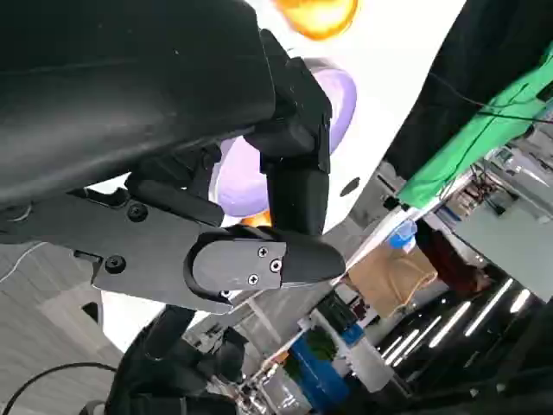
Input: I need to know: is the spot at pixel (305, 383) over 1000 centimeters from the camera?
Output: no
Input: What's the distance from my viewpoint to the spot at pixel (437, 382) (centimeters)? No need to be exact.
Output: About 444 centimeters.
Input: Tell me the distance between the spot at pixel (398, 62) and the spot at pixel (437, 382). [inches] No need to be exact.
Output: That's roughly 200 inches.
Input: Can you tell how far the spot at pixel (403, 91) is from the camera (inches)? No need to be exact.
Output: 21 inches or so.
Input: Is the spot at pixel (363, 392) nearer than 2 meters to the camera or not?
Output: no
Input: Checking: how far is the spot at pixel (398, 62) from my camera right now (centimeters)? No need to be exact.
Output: Looks like 45 centimeters.
